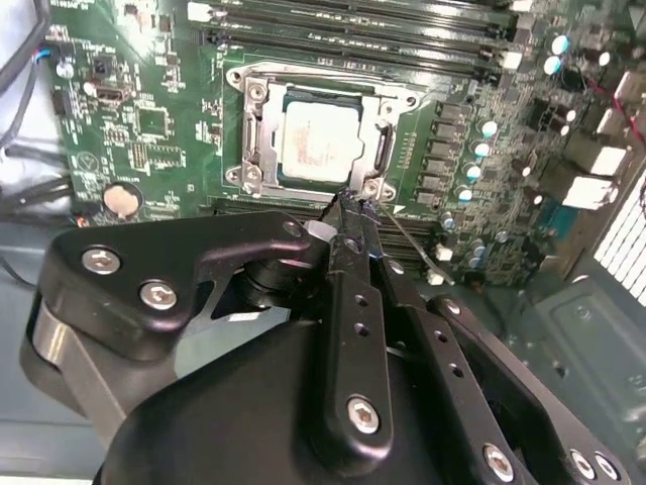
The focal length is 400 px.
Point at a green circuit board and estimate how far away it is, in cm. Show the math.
Location: (151, 106)
Edges: (65, 142), (567, 142)
Span in pixels = 567 - 65 = 502 px
Physical span ~ 28.8 cm
Depth = focal length * physical span / span in pixels = 400 * 28.8 / 502 = 22.9 cm
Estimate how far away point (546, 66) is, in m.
0.200
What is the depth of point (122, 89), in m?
0.202
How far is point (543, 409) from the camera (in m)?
0.087
